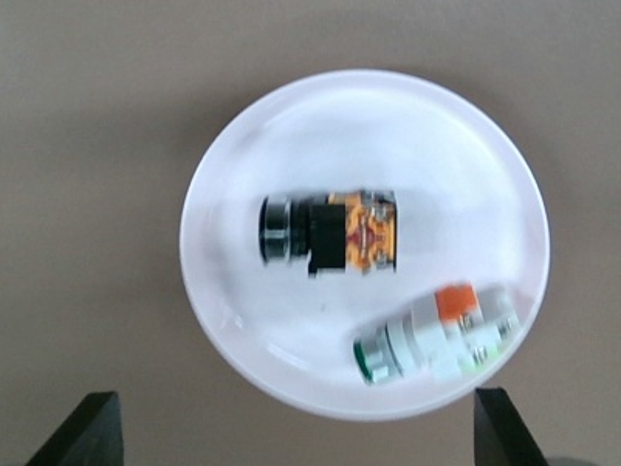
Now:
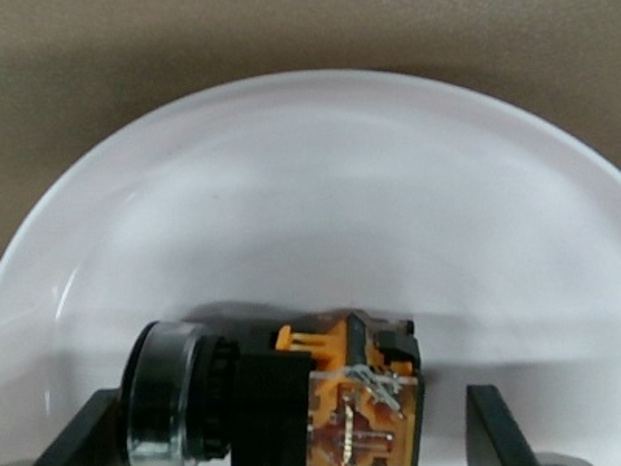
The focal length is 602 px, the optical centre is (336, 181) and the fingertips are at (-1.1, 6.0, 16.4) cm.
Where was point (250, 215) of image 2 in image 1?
[312, 142]
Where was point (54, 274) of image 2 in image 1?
[219, 177]
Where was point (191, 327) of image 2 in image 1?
[287, 197]
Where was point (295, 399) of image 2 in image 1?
[339, 221]
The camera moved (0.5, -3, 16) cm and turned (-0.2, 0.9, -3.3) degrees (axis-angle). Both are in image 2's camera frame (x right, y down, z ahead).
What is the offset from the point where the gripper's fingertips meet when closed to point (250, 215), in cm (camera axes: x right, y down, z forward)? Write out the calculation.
In image 1: (312, 142)
Lens distortion: small
Without the rotation = (312, 142) rotated by (0.2, -0.9, 3.3) degrees = (305, 138)
Shift in y = 138 − 215 = -77 px
Pixels from centre = 138 − 181 = -43 px
Depth = (focal length × move down − pixels from centre × move ahead) / shift = (602 × (-3) − (-43) × 16) / (-77) = (-1806 − (-688)) / (-77) = -1118 / (-77) = 14.5 cm
Right of the camera = (x − centre x) × depth / focal length = (250 − 336) × 14.5 / 602 = -2.1 cm
Down from the camera = (y − centre y) × depth / focal length = (215 − 181) × 14.5 / 602 = 0.8 cm
Offset = (right, down, depth) − fingertips = (-2.1, 0.8, 14.5) − (-1.1, 6.0, 16.4) = (-1.0, -5.2, -1.9) cm
Is that point where the fingertips would close? no
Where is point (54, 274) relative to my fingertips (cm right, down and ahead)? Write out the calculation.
In image 1: (219, 177)
Lens distortion: small
Without the rotation = (219, 177) rotated by (0.2, -0.9, 3.3) degrees = (210, 168)
Shift in x = 210 − 54 = 156 px
Pixels from centre = 210 − 336 = -126 px
Depth = (focal length × move right − pixels from centre × move ahead) / shift = (602 × 0.5 − (-126) × 16) / 156 = (301 − (-2016)) / 156 = 2317 / 156 = 14.9 cm
Right of the camera = (x − centre x) × depth / focal length = (54 − 336) × 14.9 / 602 = -7.0 cm
Down from the camera = (y − centre y) × depth / focal length = (274 − 181) × 14.9 / 602 = 2.3 cm
Offset = (right, down, depth) − fingertips = (-7.0, 2.3, 14.9) − (-1.1, 6.0, 16.4) = (-5.9, -3.7, -1.5) cm
Is that point where the fingertips would close? no
